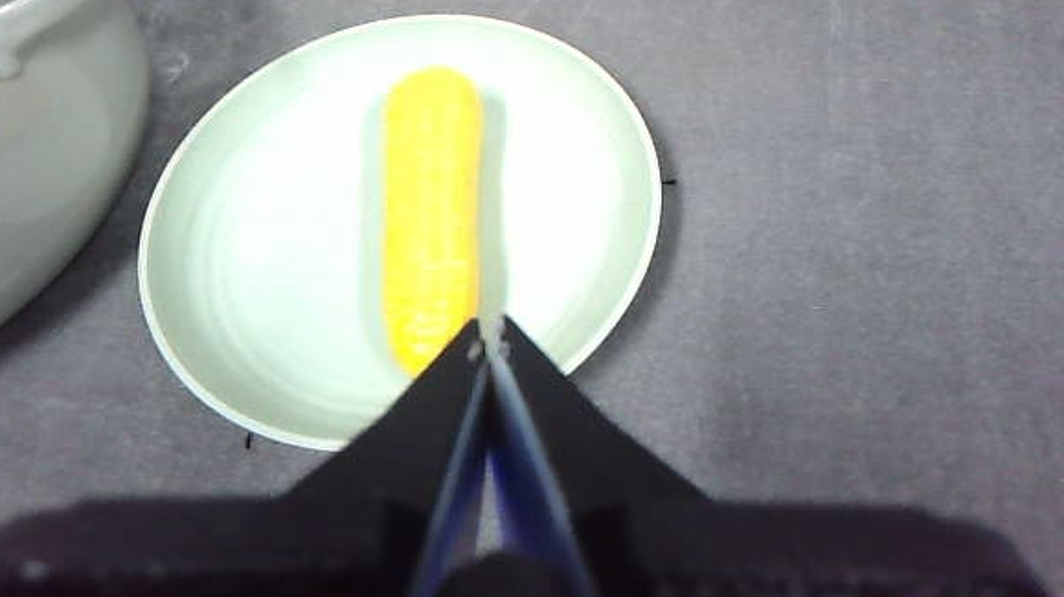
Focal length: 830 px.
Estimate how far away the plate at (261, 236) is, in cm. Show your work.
Real size ≈ 20.0 cm
Edges: (142, 304), (650, 137)
Size in the image = sqrt((650 - 142)^2 + (304 - 137)^2) = 535 px
Depth = focal length * real size / size in the image = 830 * 20.0 / 535 = 31.0 cm
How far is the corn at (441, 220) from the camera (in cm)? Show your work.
Real size ≈ 3.4 cm
Edges: (385, 220), (477, 220)
Size in the image = 477 - 385 = 92 px
Depth = focal length * real size / size in the image = 830 * 3.4 / 92 = 30.7 cm
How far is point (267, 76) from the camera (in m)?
0.371
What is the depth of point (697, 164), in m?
0.342
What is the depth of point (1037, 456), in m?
0.258
